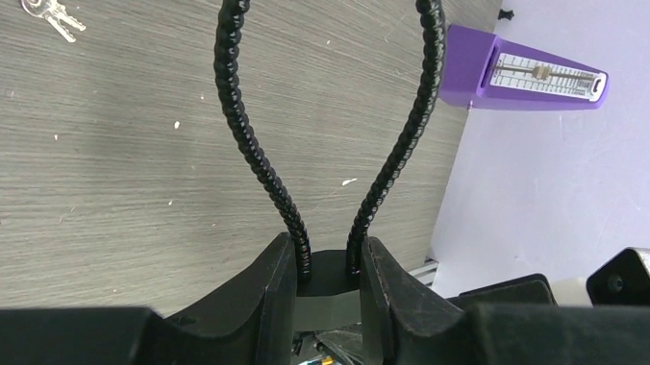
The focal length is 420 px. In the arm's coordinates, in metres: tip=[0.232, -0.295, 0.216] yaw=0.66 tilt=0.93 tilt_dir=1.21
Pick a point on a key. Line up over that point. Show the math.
Key: at (39, 1)
Spot straight below the gripper: (323, 245)
Error right in the image: about -0.009 m
Error up in the image: about 0.079 m
Image right, in the arm's axes = (cos(yaw), sin(yaw)) = (cos(0.66), sin(0.66)) = (0.790, 0.613)
Image up, in the arm's axes = (-sin(yaw), cos(yaw)) = (-0.613, 0.790)
Move = error right * image right + error up * image up = -0.009 * (0.790, 0.613) + 0.079 * (-0.613, 0.790) = (-0.056, 0.057) m
New position = tip + move = (0.232, -0.295) + (-0.056, 0.057) = (0.176, -0.238) m
Distance to move = sqrt((-0.056)^2 + 0.057^2) = 0.080 m
Lined up already (within 0.02 m)? 0.080 >= 0.02, so no
